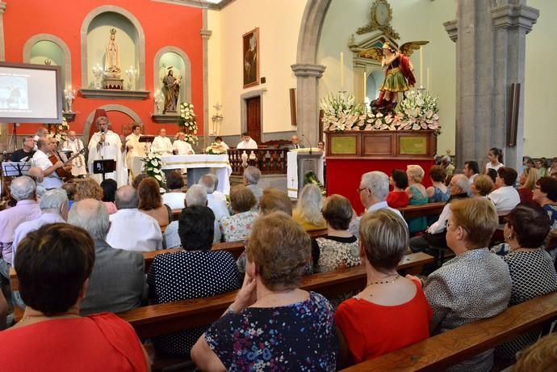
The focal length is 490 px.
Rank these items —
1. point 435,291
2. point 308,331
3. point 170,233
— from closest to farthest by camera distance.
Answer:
point 308,331
point 435,291
point 170,233

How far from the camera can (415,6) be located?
1452 centimetres

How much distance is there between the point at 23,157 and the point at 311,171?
5049mm

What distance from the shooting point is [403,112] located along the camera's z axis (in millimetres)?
7594

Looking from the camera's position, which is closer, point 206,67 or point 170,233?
point 170,233

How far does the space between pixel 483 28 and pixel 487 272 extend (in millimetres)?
6331

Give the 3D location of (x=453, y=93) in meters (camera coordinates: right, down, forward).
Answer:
(5.09, -2.69, 14.34)

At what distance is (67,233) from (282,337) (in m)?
0.70

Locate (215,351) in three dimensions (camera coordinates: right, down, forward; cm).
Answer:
(-19, 51, 151)

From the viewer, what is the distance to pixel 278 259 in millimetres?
1599

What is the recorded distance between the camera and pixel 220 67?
15641mm

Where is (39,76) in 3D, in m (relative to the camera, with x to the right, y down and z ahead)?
(-4.22, -1.93, 8.67)

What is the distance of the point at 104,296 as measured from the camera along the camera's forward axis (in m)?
2.30

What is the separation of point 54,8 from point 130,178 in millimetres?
5258

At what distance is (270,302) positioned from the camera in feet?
5.10

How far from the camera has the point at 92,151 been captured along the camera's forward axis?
1088cm

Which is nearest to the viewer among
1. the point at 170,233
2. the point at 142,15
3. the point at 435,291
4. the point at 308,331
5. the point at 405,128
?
the point at 308,331

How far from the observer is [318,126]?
40.9 feet

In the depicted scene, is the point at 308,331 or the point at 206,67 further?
the point at 206,67

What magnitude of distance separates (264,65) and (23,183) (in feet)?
33.6

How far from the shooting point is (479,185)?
175 inches

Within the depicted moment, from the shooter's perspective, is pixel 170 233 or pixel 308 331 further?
pixel 170 233

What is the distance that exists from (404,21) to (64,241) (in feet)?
47.4
